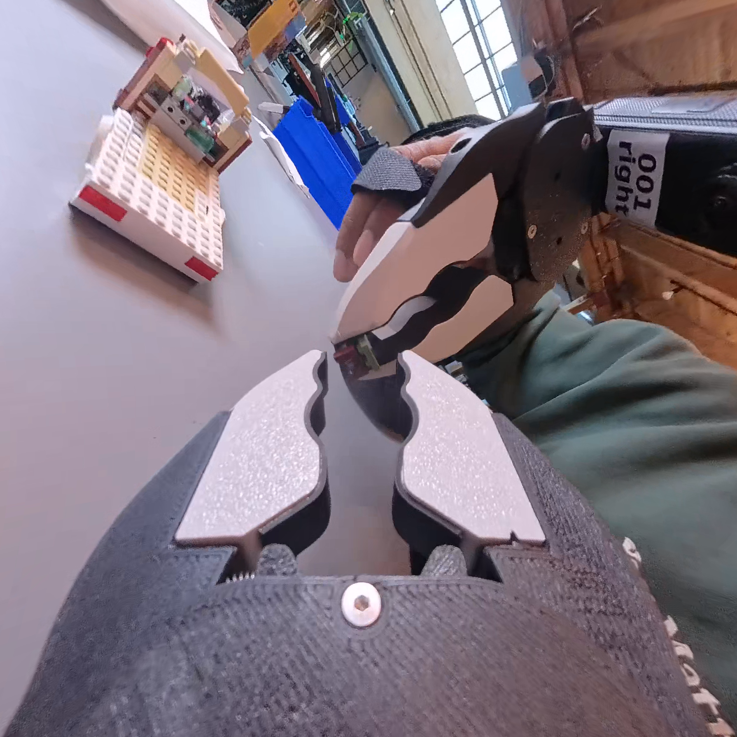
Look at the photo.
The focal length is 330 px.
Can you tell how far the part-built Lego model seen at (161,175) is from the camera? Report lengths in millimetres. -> Depth: 190 millimetres.
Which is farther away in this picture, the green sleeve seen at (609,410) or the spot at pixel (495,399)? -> The spot at pixel (495,399) is further.
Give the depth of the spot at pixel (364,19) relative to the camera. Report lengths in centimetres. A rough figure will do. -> About 507 centimetres.
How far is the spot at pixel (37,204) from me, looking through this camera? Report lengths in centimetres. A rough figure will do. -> Estimated at 14 centimetres.
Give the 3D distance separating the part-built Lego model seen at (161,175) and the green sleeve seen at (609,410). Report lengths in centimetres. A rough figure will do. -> Estimated: 38 centimetres.
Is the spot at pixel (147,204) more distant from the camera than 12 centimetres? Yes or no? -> yes
